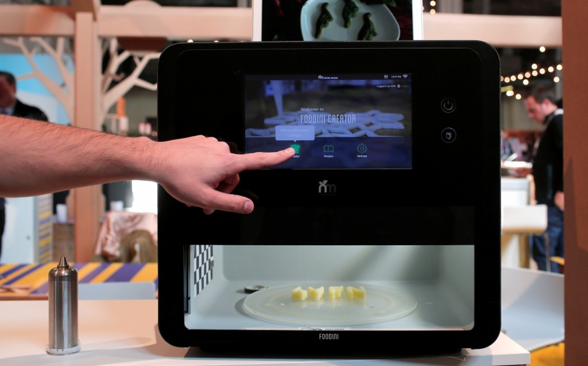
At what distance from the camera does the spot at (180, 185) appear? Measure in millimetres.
Approximately 941 millimetres
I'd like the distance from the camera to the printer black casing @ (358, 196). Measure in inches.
Approximately 39.9 inches
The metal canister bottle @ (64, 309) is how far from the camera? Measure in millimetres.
Approximately 1036 millimetres
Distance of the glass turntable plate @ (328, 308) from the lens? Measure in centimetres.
Approximately 109.4 centimetres
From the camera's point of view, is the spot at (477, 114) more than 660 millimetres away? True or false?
True
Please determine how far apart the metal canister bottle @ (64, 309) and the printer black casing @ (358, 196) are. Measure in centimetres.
Approximately 41.7 centimetres
